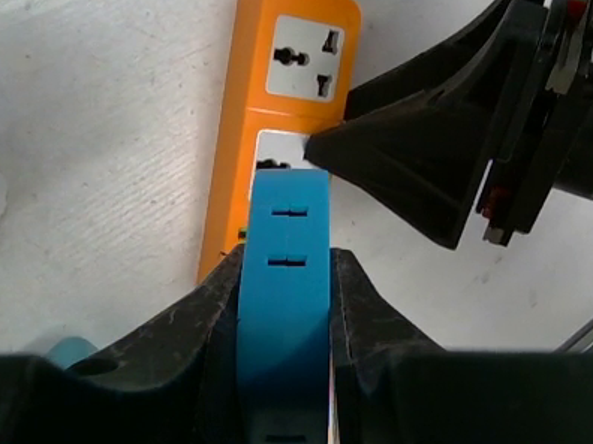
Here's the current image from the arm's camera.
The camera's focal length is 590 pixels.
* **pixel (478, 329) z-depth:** 0.40 m
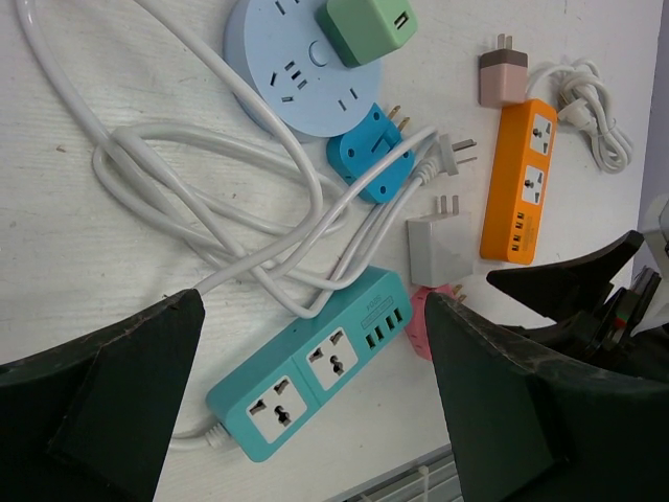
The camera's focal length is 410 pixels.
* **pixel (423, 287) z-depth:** 0.37 m
